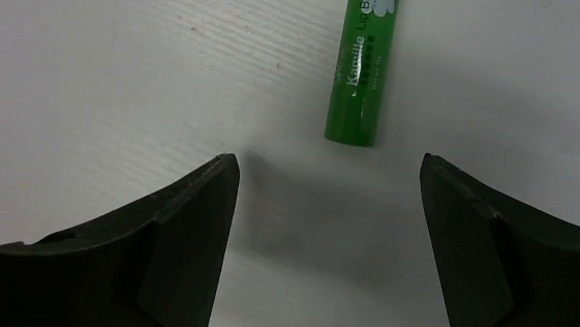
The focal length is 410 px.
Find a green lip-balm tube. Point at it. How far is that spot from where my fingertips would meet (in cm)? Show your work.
Where the fingertips would meet: pixel (327, 163), depth ≈ 14.9 cm
Green lip-balm tube: pixel (353, 120), depth ≈ 14.6 cm
Ahead = object depth - fingertip depth = 14.6 - 14.9 = -0.3 cm
Right of the fingertips ≈ 0.9 cm
Down from the fingertips ≈ -1.6 cm
Distance = sqrt(ahead^2 + right^2 + down^2) = sqrt((-0.3)^2 + 0.9^2 + (-1.6)^2) = 1.9 cm
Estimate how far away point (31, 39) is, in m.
0.160
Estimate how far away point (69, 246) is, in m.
0.064
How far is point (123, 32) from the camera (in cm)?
15.9
